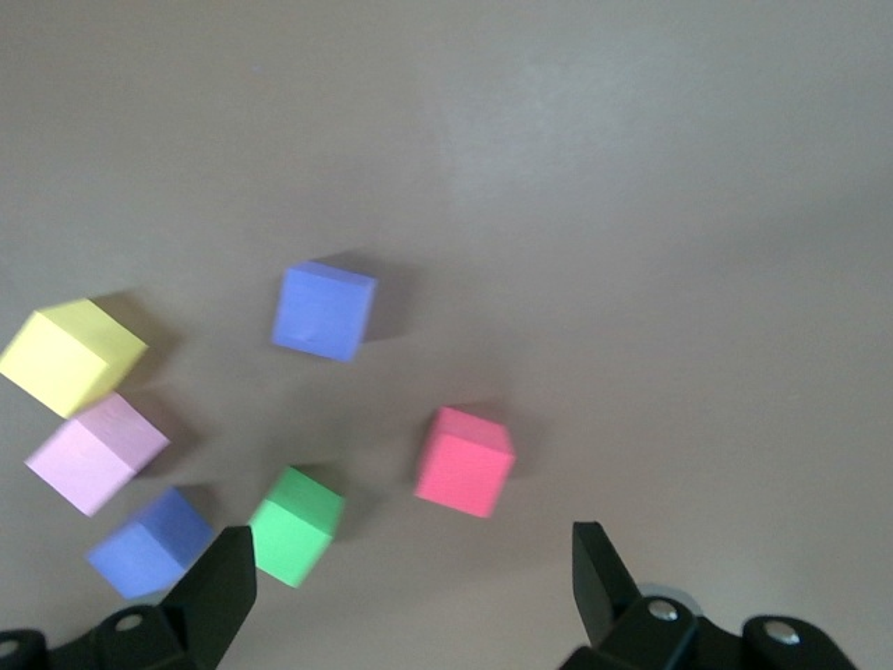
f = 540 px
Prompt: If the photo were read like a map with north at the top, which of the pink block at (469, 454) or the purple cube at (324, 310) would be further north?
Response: the purple cube

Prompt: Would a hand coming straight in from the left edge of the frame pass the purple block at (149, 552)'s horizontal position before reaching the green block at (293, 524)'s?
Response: yes

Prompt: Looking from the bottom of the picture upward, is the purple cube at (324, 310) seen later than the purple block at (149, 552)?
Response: yes

